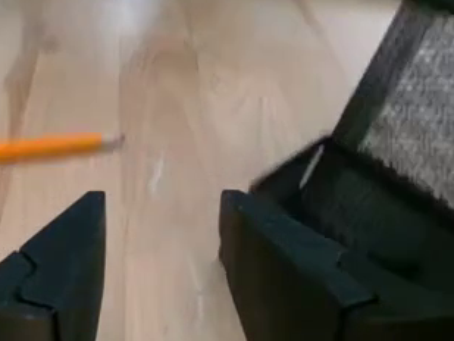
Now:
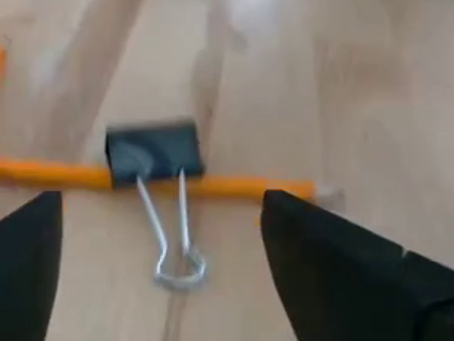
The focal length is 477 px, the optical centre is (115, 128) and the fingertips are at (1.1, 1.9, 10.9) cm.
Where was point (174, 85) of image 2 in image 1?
out of view
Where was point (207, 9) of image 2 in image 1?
[23, 24]
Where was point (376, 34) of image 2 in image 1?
[172, 28]
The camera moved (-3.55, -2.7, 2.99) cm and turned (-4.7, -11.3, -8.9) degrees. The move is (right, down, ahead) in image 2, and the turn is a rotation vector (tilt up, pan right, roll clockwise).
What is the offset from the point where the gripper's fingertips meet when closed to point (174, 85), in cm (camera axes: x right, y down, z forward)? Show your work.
Same point in image 1: out of view, so can't triangulate
Depth ≈ 21.0 cm
Right of the camera = (x − centre x) × depth / focal length = (174 − 115) × 21.0 / 477 = 2.6 cm
Down from the camera = (y − centre y) × depth / focal length = (85 − 128) × 21.0 / 477 = -1.9 cm
Offset = (right, down, depth) − fingertips = (2.6, -1.9, 21.0) − (1.1, 1.9, 10.9) = (1.5, -3.8, 10.1) cm
Between the fingers? no
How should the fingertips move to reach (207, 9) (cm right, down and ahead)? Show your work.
Same point in image 1: (23, 24)
Lens distortion: small
Corrected for the turn = (23, 24) rotated by (4.7, 11.3, 8.9) degrees = (137, -22)
Parallax in x = 137 − 207 = -70 px
Pixels from centre = 137 − 115 = 22 px
Depth = (focal length × move right − pixels from centre × move ahead) / parallax = (477 × (-3.55) − 22 × 2.99) / (-70) = (-1693.35 − 65.78) / (-70) = -1759.13 / (-70) = 25.1 cm
Right of the camera = (x − centre x) × depth / focal length = (207 − 115) × 25.1 / 477 = 4.8 cm
Down from the camera = (y − centre y) × depth / focal length = (9 − 128) × 25.1 / 477 = -6.3 cm
Offset = (right, down, depth) − fingertips = (4.8, -6.3, 25.1) − (1.1, 1.9, 10.9) = (3.7, -8.2, 14.2) cm
Between the fingers? no
